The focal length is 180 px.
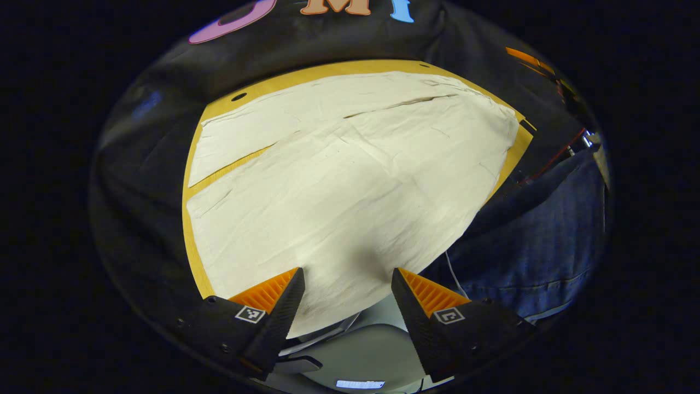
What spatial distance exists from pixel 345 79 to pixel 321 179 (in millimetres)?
377

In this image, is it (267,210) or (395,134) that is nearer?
(267,210)

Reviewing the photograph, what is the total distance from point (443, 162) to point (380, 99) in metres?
0.210

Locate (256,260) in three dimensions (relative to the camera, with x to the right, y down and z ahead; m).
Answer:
(-0.103, 0.074, 0.161)

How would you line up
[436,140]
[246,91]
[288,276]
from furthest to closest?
[246,91]
[436,140]
[288,276]

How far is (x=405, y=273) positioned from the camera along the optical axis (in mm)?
128

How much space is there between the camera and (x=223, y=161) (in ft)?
0.763

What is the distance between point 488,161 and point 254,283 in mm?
400

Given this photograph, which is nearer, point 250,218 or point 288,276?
point 288,276

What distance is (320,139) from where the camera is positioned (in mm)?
242

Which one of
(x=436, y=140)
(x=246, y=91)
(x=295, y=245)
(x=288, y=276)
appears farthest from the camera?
(x=246, y=91)

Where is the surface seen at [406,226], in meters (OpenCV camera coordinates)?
(0.061, 0.031, 0.182)

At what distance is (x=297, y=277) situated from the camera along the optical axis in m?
0.129

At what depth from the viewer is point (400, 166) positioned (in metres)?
0.219

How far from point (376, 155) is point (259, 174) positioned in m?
0.162

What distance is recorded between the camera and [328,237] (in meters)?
0.175

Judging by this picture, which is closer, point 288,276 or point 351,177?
point 288,276

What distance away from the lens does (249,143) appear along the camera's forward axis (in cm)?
24.8

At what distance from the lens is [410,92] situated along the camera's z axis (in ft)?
1.089

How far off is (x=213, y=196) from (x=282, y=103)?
0.264m

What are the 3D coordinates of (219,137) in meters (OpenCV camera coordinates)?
(-0.272, -0.150, 0.265)

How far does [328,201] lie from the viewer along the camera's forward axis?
0.634 feet

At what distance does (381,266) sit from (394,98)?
36.2cm
